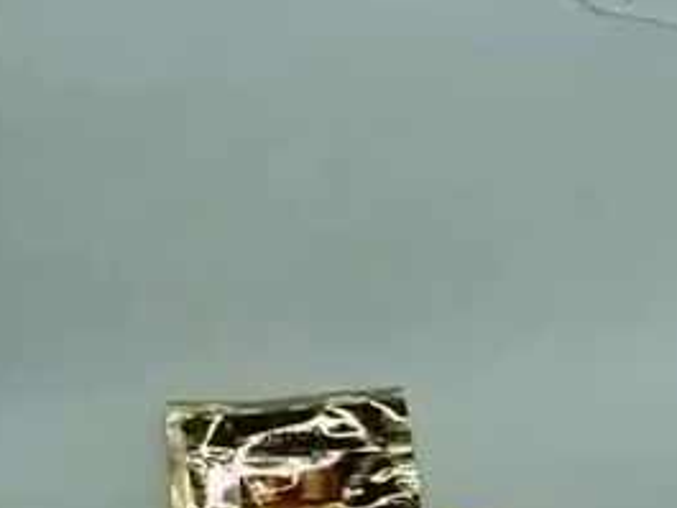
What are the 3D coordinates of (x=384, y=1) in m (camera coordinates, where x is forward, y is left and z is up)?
(0.281, -0.029, 0.142)

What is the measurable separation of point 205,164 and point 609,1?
309mm

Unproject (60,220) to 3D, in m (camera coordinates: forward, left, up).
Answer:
(0.179, 0.101, 0.013)

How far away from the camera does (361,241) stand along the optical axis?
7.07 inches

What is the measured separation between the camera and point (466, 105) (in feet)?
0.743

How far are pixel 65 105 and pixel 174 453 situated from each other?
17.0 centimetres

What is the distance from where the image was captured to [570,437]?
14.2cm

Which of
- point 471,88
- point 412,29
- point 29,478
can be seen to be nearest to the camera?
point 29,478

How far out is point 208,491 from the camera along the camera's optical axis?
0.128 meters

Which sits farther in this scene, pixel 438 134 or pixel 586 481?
pixel 438 134

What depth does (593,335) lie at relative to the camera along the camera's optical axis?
0.163 m

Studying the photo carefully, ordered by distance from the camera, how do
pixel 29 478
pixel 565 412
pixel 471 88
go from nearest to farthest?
pixel 29 478, pixel 565 412, pixel 471 88

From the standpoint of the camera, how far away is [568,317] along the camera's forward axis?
6.56 inches

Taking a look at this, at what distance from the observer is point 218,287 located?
0.166m

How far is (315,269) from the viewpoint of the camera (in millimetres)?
172

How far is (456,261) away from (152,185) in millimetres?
112

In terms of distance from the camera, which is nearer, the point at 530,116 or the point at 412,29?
the point at 530,116

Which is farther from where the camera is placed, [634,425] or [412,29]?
[412,29]

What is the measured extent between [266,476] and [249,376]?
0.098ft

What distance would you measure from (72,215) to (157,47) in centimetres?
11.1

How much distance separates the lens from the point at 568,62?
0.847 feet

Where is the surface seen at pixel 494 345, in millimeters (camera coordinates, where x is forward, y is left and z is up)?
(159, -48, -28)

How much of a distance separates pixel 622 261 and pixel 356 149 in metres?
0.110
